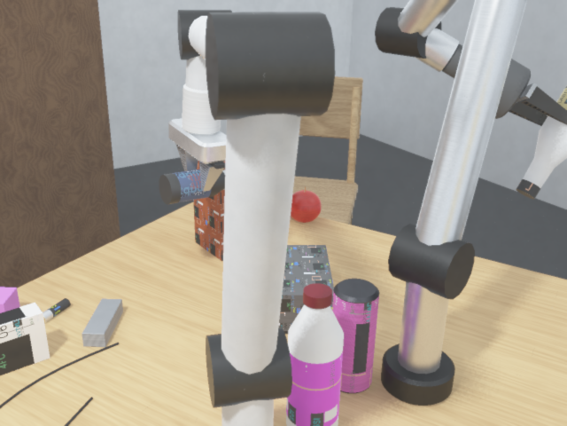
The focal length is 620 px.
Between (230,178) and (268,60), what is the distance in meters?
0.097

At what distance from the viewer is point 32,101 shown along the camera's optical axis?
1296 millimetres

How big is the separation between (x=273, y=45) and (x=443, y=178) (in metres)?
0.359

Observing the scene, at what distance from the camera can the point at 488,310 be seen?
932 mm

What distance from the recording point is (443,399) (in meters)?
0.735

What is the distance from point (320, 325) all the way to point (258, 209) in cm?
24.2

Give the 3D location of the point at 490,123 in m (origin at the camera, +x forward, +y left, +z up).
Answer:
(0.655, -0.219, 0.094)

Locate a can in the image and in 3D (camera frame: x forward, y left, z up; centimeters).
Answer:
(357,331), at (71.1, -8.5, -13.6)

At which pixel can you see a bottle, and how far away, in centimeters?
(315, 361), 63.7 centimeters

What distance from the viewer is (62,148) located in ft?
4.560

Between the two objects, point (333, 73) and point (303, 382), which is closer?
point (333, 73)

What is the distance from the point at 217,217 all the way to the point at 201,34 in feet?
1.536

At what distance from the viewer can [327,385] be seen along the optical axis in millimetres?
653

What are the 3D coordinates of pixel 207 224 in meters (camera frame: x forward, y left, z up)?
(1.070, 0.131, -0.019)

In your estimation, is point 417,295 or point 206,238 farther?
point 206,238

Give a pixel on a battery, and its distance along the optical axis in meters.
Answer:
(56, 309), 0.891 meters

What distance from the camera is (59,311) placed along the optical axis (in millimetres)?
897

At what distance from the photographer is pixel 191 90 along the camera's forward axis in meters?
0.847

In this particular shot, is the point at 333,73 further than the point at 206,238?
No

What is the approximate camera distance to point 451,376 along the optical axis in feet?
2.408
